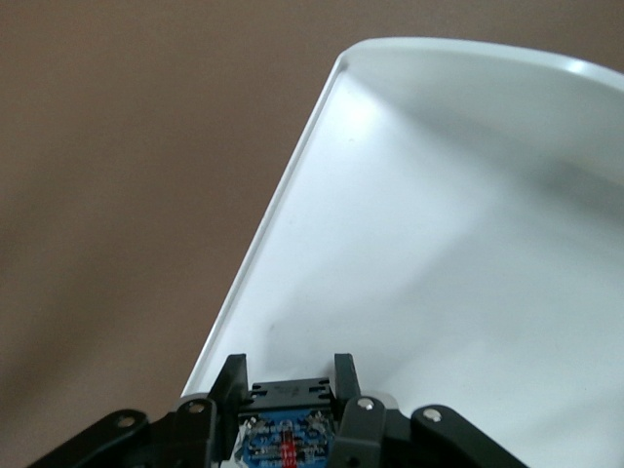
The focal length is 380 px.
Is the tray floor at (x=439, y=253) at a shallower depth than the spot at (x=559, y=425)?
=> Yep
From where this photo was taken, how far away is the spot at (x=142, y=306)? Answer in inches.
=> 13.2 in or so.
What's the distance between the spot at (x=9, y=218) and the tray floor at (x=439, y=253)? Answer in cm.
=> Roughly 38.4 cm in a straight line.
